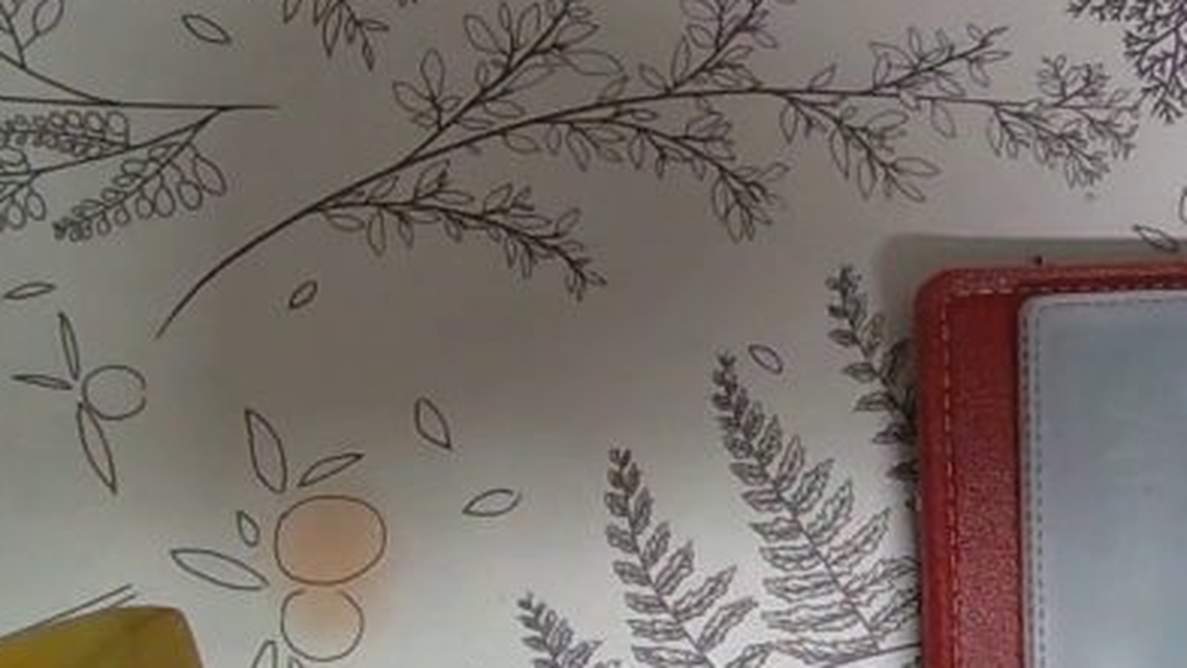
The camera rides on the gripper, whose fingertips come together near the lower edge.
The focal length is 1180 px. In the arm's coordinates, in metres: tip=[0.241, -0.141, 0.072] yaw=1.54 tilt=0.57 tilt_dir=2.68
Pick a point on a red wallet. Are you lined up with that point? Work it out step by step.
Red wallet: at (977, 584)
Spot straight below the gripper: (661, 521)
Error right in the image ≈ 0.040 m
Error up in the image ≈ -0.010 m
Image right, in the arm's axes = (cos(yaw), sin(yaw)) = (cos(1.54), sin(1.54)) = (0.031, 1.000)
Image up, in the arm's axes = (-sin(yaw), cos(yaw)) = (-1.000, 0.031)
Move = error right × image right + error up × image up = 0.040 × (0.031, 1.000) + (-0.010) × (-1.000, 0.031) = (0.011, 0.040) m
New position = tip + move = (0.241, -0.141) + (0.011, 0.040) = (0.252, -0.101) m
Distance to move = √(0.011² + 0.040²) = 0.041 m
Lined up (within 0.02 m)? 0.041 ≥ 0.02, so no
